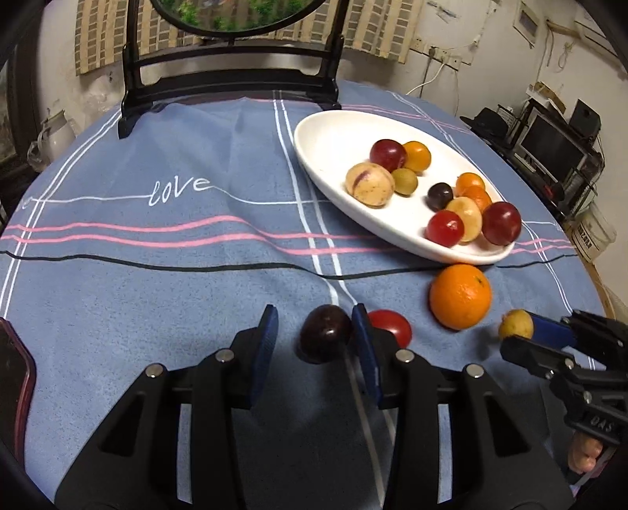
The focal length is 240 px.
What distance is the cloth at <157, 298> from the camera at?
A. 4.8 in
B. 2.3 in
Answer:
A
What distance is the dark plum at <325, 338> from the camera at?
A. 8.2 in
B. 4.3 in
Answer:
B
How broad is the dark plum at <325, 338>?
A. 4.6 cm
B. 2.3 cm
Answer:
B
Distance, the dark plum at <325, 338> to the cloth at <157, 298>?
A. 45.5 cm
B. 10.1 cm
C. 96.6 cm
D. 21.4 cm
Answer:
B
